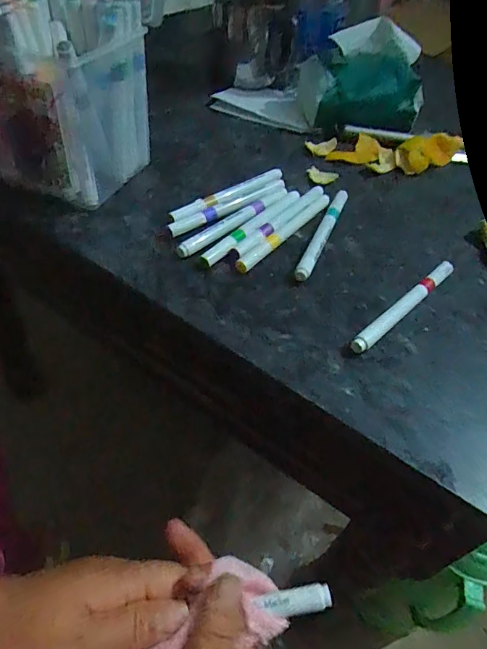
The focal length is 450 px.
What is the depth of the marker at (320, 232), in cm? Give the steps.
Edge pixels: (343, 190), (297, 281)
Real size across the line of sight ≈ 9.1 cm
Size in the image = sqrt((343 - 297)^2 + (281 - 190)^2) = 102 px
Distance from the camera = focal length * real size / size in the image = 450 * 9.1 / 102 = 40.1 cm
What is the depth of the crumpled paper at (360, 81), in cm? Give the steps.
Edge pixels: (297, 83), (422, 83)
Real size across the line of sight ≈ 15.0 cm
Size in the image = 422 - 297 = 125 px
Distance from the camera = focal length * real size / size in the image = 450 * 15.0 / 125 = 54.0 cm
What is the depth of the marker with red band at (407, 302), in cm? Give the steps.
Edge pixels: (352, 352), (451, 263)
Real size across the line of sight ≈ 10.3 cm
Size in the image = sqrt((451 - 352)^2 + (352 - 263)^2) = 133 px
Distance from the camera = focal length * real size / size in the image = 450 * 10.3 / 133 = 34.8 cm
